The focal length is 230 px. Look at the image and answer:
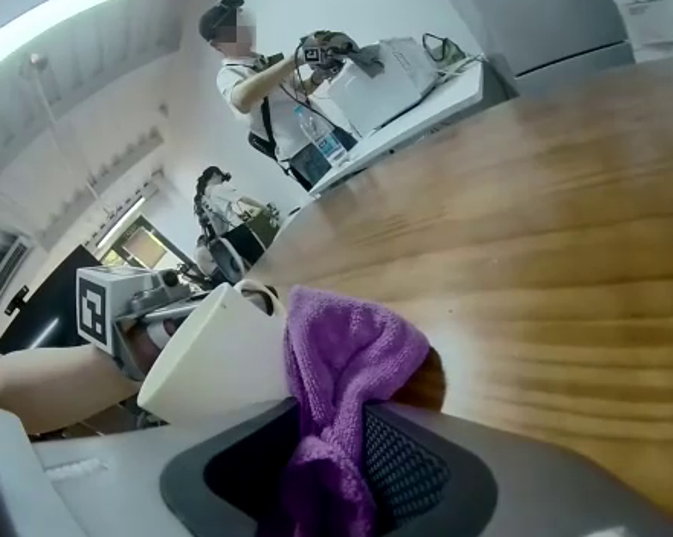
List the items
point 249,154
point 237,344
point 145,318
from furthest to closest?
point 249,154, point 145,318, point 237,344

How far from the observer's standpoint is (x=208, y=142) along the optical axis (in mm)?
2460

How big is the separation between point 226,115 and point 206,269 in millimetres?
1921

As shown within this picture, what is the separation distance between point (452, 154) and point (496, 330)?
27.7 centimetres

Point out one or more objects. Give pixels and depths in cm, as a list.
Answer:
- cloth (330, 411): 9.5 cm

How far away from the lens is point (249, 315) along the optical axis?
0.116m

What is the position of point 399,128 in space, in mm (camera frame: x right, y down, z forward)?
(172, -390, 585)

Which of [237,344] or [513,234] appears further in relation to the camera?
[513,234]

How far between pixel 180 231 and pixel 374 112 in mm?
4180

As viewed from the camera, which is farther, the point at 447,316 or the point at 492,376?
the point at 447,316

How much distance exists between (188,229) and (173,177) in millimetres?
975

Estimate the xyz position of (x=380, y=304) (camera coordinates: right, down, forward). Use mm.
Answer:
(34, 28, 175)

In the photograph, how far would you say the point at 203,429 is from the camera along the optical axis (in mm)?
62

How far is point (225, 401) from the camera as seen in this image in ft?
0.309

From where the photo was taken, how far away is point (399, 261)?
0.200 meters

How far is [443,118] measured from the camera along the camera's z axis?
434mm

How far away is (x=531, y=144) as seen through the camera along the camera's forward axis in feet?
0.595

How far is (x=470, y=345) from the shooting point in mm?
104
